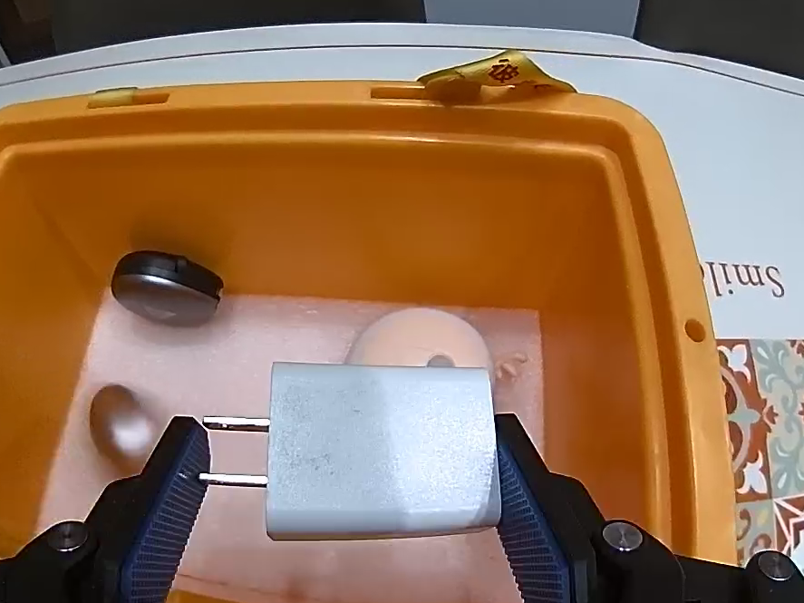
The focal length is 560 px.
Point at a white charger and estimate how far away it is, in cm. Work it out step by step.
Pixel: (372, 448)
Endpoints: (350, 365), (350, 538)
Span in pixels = 538 - 365 = 173 px
Real span ≈ 3.4 cm
Depth = focal length * real span / span in pixels = 560 * 3.4 / 173 = 11.0 cm
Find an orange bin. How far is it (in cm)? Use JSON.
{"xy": [336, 190], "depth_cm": 22.8}
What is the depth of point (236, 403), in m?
0.28
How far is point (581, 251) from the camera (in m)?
0.22
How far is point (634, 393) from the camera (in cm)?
15.3
